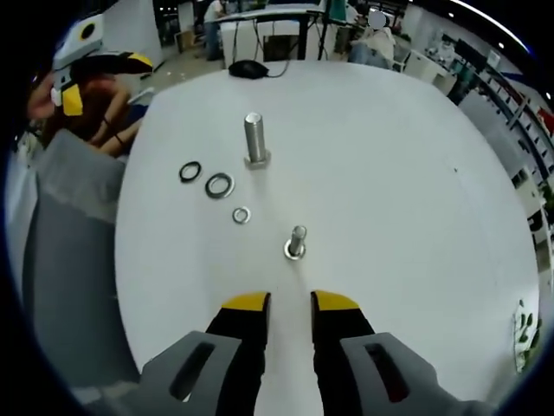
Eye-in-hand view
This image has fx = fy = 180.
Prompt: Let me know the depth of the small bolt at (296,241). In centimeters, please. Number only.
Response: 12.9

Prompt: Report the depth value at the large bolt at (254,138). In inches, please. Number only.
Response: 7.1

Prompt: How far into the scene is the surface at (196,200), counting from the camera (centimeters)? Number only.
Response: 19.9

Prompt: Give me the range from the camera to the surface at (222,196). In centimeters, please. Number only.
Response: 20.0

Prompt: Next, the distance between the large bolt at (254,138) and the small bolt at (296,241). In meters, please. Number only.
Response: 0.117

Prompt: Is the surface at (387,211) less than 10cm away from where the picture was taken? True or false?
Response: False

